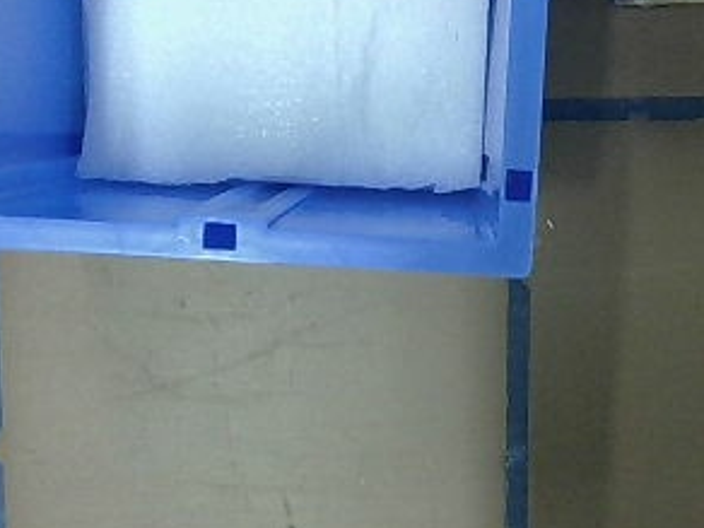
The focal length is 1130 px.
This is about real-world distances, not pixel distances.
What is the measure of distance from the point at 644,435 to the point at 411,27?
0.698 feet

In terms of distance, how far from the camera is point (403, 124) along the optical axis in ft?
1.497

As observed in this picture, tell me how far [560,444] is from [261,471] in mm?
137

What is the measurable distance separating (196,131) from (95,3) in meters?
0.065

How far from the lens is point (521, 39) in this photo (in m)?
0.355

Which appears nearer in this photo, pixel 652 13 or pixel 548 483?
pixel 652 13

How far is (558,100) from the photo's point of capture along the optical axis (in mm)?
482

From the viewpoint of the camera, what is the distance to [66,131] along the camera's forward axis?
469mm

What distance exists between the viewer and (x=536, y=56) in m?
0.357

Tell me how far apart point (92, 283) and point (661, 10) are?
0.906 feet

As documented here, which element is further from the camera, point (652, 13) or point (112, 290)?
point (112, 290)

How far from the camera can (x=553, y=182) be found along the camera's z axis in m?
0.490

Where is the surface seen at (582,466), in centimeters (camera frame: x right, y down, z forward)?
(10.5, 9.3, 51.3)

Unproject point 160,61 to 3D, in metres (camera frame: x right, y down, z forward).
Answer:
(-0.078, -0.082, 0.462)

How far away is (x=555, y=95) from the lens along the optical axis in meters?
0.482

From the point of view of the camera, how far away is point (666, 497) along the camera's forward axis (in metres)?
0.512

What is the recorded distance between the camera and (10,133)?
1.393 ft

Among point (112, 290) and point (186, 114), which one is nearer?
point (186, 114)

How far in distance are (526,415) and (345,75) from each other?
0.175m

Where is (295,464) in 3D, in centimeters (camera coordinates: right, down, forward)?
(-2.6, 9.2, 52.2)

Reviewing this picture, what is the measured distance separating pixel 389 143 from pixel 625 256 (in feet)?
0.396
